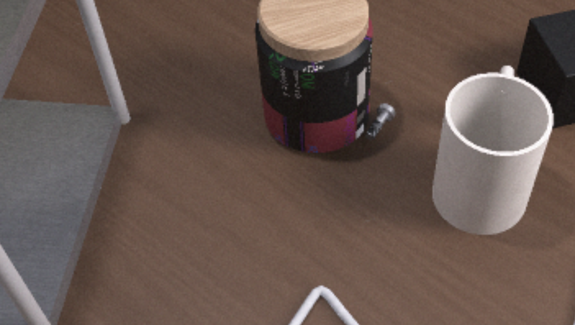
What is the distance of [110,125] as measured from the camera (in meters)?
0.65

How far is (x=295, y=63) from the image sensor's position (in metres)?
0.56

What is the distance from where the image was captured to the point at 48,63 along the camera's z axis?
712mm

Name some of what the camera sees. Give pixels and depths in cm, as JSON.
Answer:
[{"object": "mug", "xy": [485, 176], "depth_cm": 53.1}]

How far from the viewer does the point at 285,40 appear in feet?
1.81

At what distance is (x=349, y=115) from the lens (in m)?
0.61

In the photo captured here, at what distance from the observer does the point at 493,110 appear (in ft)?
1.91

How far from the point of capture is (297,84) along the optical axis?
1.883ft

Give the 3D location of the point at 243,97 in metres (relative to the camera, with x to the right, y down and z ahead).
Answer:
(-0.035, -0.054, 0.679)

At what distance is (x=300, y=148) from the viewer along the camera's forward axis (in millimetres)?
632
